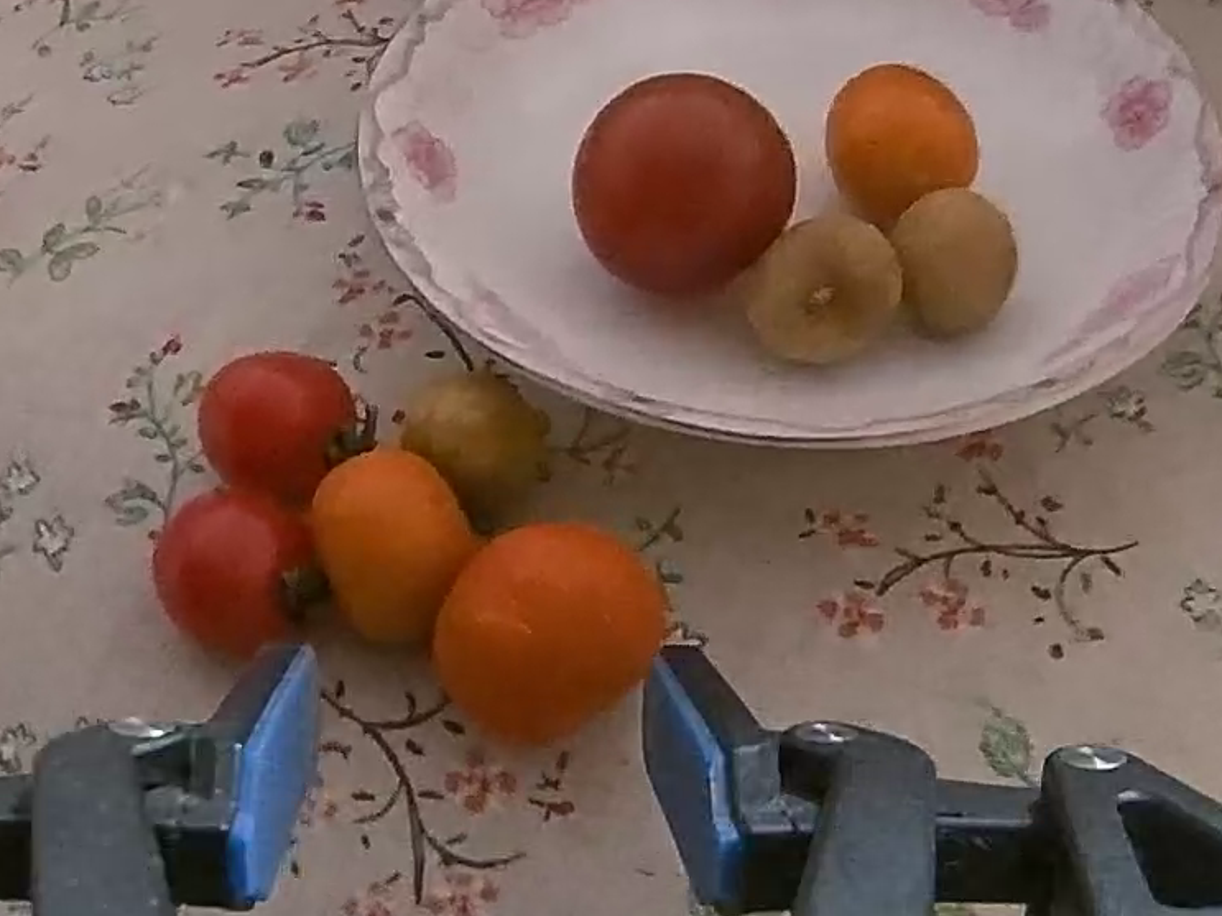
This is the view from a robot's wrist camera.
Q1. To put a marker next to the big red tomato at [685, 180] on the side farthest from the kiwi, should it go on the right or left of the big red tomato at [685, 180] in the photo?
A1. Right.

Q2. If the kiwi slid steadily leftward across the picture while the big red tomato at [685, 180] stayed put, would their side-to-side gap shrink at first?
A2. No.

